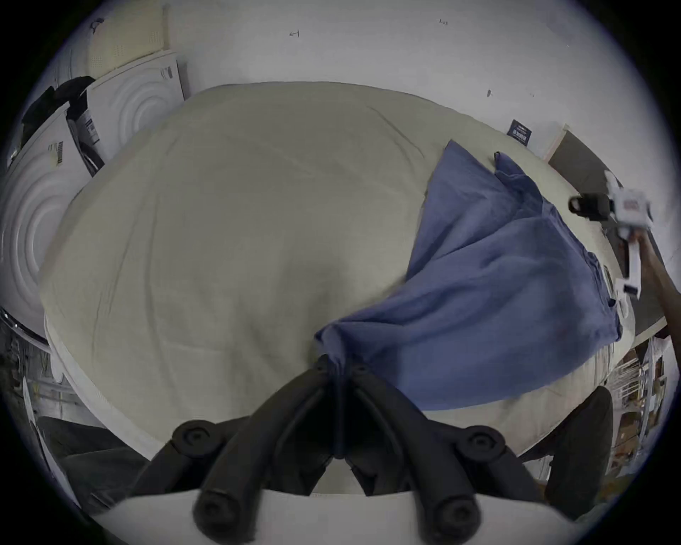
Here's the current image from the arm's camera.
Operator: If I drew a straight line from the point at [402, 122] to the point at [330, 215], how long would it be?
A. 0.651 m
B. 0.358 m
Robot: B.
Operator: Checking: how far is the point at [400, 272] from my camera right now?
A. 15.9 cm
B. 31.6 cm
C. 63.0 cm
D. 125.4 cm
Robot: A.
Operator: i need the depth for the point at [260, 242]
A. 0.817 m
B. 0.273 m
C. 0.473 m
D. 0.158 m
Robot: D.
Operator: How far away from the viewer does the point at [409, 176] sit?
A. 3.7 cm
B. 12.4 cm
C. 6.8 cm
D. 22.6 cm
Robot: D.
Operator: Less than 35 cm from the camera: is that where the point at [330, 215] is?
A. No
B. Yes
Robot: B.
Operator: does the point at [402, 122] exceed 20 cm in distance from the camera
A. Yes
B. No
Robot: A.
